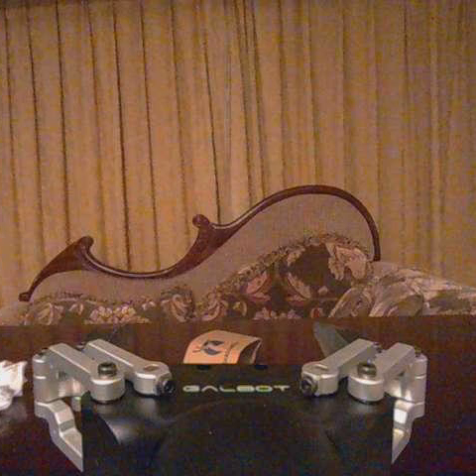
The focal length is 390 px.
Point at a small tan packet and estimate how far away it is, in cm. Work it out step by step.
Position in the image: (215, 346)
Endpoints: (187, 347), (259, 347)
Size in pixels = 259 − 187 = 72 px
Actual size ≈ 8.0 cm
Distance from the camera = focal length × actual size ÷ size in pixels = 390 × 8.0 ÷ 72 = 43.3 cm
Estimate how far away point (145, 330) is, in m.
0.600
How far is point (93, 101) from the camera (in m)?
2.320
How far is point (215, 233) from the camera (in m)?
1.838
